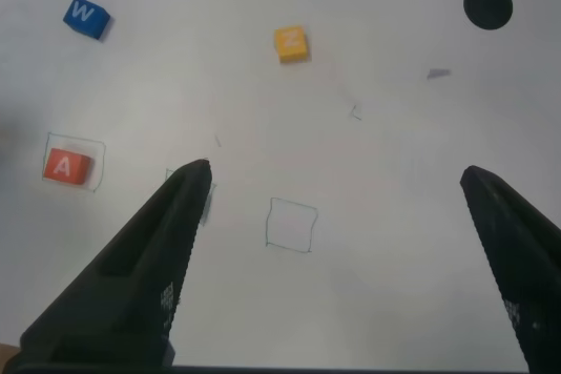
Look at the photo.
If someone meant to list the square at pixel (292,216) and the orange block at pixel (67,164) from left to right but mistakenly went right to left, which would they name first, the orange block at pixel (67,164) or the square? the square
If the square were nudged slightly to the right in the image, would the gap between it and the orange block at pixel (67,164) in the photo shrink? no
